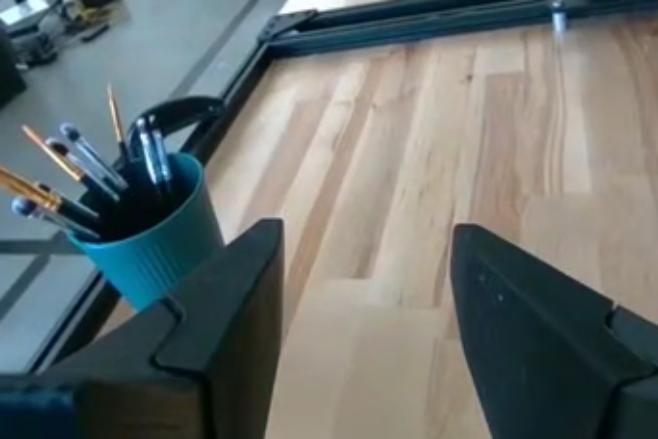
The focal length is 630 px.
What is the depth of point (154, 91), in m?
2.902
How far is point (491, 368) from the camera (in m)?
0.087
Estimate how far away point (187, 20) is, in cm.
360.2
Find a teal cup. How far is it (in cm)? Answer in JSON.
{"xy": [147, 260], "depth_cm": 33.1}
